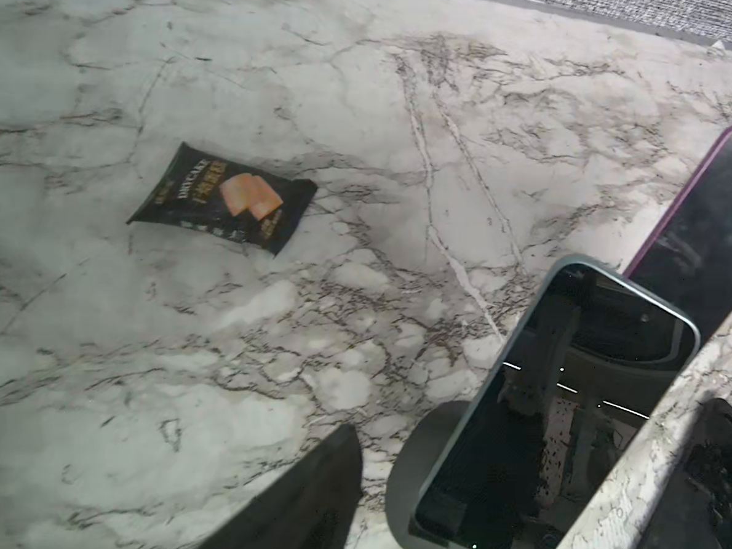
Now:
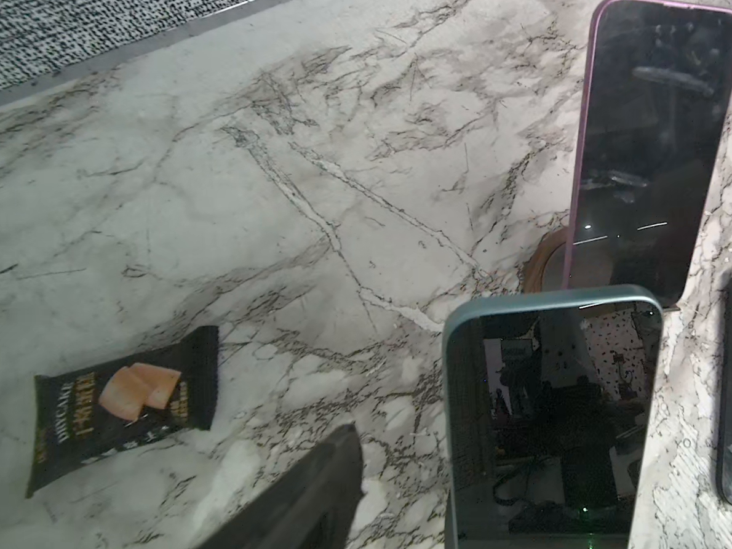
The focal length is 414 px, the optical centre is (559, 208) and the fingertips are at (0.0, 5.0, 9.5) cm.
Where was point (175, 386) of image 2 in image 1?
[274, 209]
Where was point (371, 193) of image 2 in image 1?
[472, 162]
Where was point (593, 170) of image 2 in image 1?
[671, 232]
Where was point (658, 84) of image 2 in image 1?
out of view
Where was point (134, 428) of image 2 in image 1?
[228, 221]
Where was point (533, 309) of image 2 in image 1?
[617, 282]
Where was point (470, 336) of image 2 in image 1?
[559, 284]
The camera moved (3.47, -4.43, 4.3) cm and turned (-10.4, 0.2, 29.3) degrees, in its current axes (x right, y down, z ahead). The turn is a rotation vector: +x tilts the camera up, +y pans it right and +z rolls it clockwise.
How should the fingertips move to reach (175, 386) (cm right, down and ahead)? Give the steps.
Same point in image 1: (274, 209)
Lens distortion: small
With the camera's turn undone = (274, 209) rotated by (10.4, -0.2, -29.3) degrees = (294, 276)
Shift in x = 294 - 175 = 119 px
Pixels from centre = 294 - 559 = -265 px
Depth = (focal length · move right - pixels from centre · move ahead) / shift = (414 · 3.47 - (-265) · 4.3) / 119 = (1436.58 - (-1139.5)) / 119 = 2576.08 / 119 = 21.6 cm
Right of the camera ≈ -20.2 cm
Down from the camera ≈ 8.7 cm
From the fingertips = (right, down, depth) - fingertips = (-20.2, 8.7, 21.6) - (0.0, 5.0, 9.5) = (-20.2, 3.7, 12.1) cm
If I closed now, would that point be between the fingertips? no
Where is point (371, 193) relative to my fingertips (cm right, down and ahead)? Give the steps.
Same point in image 1: (472, 162)
Lens distortion: small
With the camera's turn undone = (472, 162) rotated by (10.4, -0.2, -29.3) degrees = (437, 138)
Shift in x = 437 - 371 = 66 px
Pixels from centre = 437 - 559 = -122 px
Depth = (focal length · move right - pixels from centre · move ahead) / shift = (414 · 3.47 - (-122) · 4.3) / 66 = (1436.58 - (-524.6)) / 66 = 1961.18 / 66 = 29.7 cm
Right of the camera = (x - centre x) · depth / focal length = (371 - 559) · 29.7 / 414 = -13.5 cm
Down from the camera = (y - centre y) · depth / focal length = (193 - 208) · 29.7 / 414 = -1.1 cm
From the fingertips = (right, down, depth) - fingertips = (-13.5, -1.1, 29.7) - (0.0, 5.0, 9.5) = (-13.5, -6.1, 20.2) cm
If I closed now, would that point be between the fingertips? no
